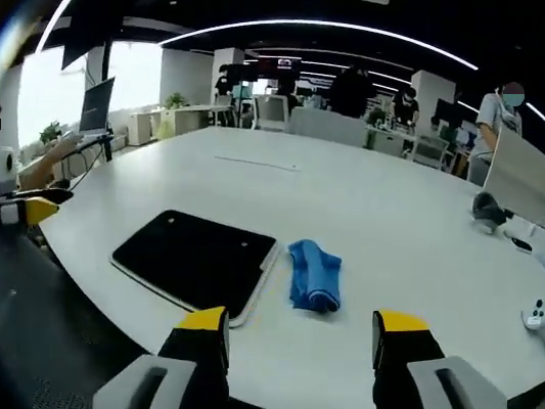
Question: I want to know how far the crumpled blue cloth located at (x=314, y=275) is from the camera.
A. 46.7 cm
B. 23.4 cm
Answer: B

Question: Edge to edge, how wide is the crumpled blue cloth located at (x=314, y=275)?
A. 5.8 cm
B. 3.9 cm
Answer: A

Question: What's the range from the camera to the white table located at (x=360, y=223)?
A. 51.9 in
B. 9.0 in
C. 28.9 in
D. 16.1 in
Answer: D

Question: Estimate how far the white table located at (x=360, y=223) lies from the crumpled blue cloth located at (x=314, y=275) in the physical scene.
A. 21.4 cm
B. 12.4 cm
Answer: A

